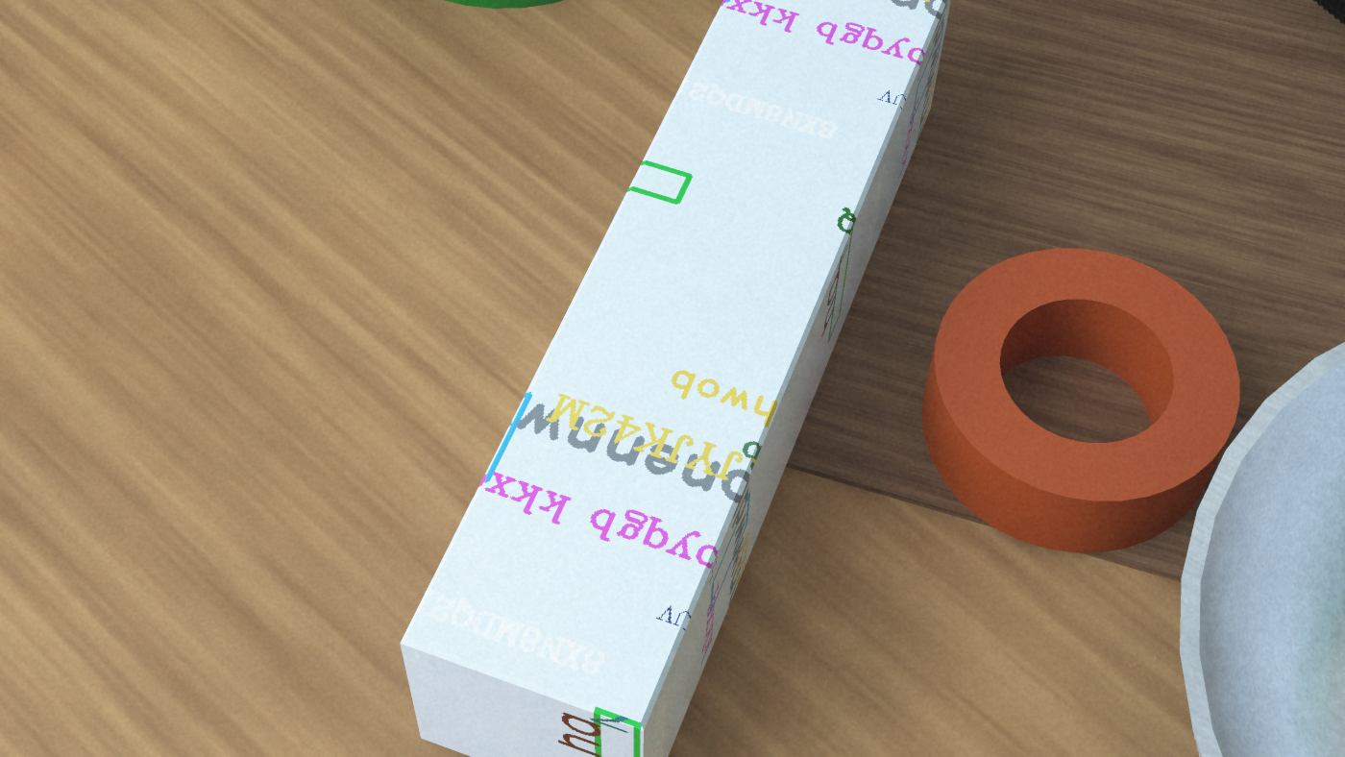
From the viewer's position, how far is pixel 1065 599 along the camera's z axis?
0.362 meters

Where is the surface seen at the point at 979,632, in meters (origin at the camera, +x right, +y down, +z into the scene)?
(0.055, 0.046, 0.358)

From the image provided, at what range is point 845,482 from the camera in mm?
374

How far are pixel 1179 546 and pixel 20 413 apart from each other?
0.724ft

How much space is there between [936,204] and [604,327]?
0.097 m

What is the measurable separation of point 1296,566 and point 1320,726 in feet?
0.091

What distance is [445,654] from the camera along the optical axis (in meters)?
0.310

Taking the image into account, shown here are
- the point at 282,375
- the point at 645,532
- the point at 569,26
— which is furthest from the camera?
the point at 569,26

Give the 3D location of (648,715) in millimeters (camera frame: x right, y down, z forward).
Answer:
(-4, 52, 305)

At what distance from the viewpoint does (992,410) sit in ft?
1.181

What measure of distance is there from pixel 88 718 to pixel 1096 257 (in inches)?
8.01

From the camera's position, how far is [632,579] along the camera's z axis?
1.041 ft

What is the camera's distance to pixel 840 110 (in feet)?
1.224

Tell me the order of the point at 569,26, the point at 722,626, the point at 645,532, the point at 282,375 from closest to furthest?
the point at 645,532 < the point at 722,626 < the point at 282,375 < the point at 569,26

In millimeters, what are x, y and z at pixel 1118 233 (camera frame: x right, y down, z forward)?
(92, -30, 407)

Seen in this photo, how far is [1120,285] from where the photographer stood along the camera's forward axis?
0.376 metres

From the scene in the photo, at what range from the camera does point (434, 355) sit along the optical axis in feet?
1.278

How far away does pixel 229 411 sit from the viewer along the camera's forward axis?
0.381 metres

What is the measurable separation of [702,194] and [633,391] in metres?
0.045

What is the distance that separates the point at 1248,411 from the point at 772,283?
0.102 metres

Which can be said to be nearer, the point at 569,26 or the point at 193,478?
the point at 193,478

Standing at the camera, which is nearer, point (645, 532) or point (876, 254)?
point (645, 532)

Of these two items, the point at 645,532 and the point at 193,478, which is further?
the point at 193,478
